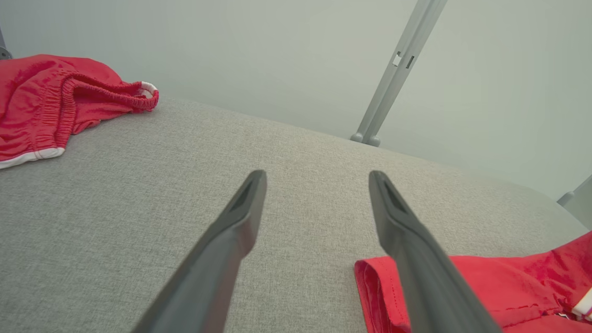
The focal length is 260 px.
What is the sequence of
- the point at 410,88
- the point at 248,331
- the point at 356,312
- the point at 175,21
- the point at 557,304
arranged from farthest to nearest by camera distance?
the point at 410,88
the point at 175,21
the point at 557,304
the point at 356,312
the point at 248,331

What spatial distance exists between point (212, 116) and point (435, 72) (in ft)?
2.059

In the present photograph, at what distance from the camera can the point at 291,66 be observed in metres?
0.678

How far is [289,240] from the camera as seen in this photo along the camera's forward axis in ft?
0.815

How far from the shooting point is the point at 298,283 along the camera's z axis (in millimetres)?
219

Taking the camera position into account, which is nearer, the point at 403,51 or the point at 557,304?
the point at 557,304

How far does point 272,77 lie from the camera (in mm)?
697

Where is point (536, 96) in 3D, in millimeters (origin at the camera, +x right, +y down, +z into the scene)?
(748, -218, 731)

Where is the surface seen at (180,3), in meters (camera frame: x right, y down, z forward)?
(-0.265, -0.376, 0.589)

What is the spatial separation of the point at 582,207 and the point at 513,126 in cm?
69.1

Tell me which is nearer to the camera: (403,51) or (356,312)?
(356,312)

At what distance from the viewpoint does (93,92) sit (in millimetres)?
300

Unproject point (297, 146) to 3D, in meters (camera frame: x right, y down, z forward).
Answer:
(0.003, -0.032, 0.391)

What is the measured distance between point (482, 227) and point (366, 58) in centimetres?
49.9

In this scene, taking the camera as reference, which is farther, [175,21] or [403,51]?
[403,51]

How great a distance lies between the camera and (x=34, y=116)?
10.78 inches

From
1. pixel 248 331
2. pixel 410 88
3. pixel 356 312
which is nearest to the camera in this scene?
pixel 248 331

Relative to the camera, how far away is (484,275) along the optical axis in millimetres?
259

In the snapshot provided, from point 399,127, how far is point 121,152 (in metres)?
0.742

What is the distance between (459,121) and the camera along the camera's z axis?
787 mm

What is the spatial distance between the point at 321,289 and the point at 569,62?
0.986 meters

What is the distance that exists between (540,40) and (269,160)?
83.5 cm

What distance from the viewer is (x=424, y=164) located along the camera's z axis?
0.485 meters
